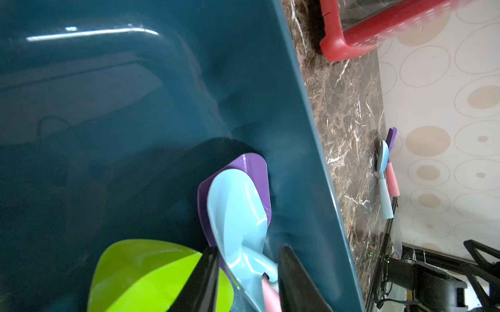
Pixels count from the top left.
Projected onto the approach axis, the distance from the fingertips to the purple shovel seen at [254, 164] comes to 5 cm.
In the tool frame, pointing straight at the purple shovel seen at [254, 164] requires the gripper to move up.
